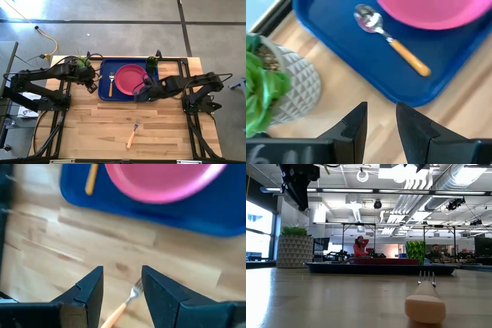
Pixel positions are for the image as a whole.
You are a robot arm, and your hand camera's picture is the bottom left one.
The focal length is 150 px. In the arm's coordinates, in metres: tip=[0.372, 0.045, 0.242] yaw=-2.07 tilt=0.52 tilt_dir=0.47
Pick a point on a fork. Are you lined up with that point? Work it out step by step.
Fork: pixel (122, 306)
Going straight down, the gripper lands at: (162, 247)
Gap right in the picture ~ -0.095 m
Gap up in the picture ~ -0.156 m
Picture right, in the arm's axes = (cos(yaw), sin(yaw)) = (cos(-2.07), sin(-2.07)) = (-0.479, -0.878)
Picture up, in the arm's axes = (-sin(yaw), cos(yaw)) = (0.878, -0.479)
Move = gap right * picture right + gap up * picture up = -0.095 * (-0.479, -0.878) + (-0.156) * (0.878, -0.479) = (-0.091, 0.158) m
Target = tip + move = (0.372, 0.045) + (-0.091, 0.158) = (0.281, 0.203) m
Distance to move = sqrt((-0.091)**2 + 0.158**2) = 0.182 m
Lined up (within 0.02 m)? 0.182 >= 0.02, so no
